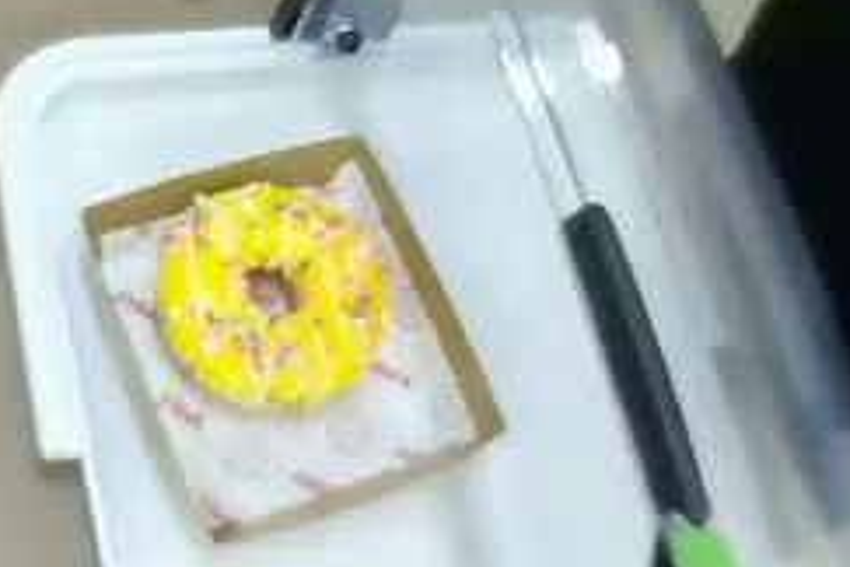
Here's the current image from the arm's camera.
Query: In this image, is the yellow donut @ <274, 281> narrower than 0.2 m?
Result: yes
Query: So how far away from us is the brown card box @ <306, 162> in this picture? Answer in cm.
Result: It's 53.2 cm away.
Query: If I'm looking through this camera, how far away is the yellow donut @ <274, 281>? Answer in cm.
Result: It's roughly 50.4 cm from the lens.
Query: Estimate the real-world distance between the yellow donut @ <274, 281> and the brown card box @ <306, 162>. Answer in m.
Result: Close to 0.057 m.
